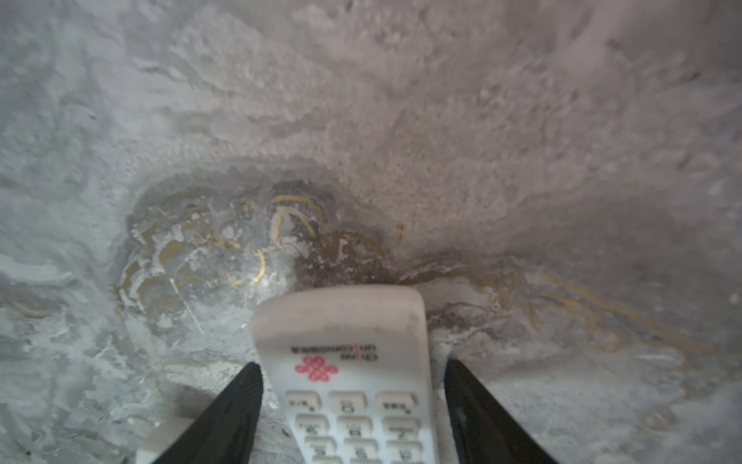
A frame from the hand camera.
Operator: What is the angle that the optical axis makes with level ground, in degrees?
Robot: about 66°
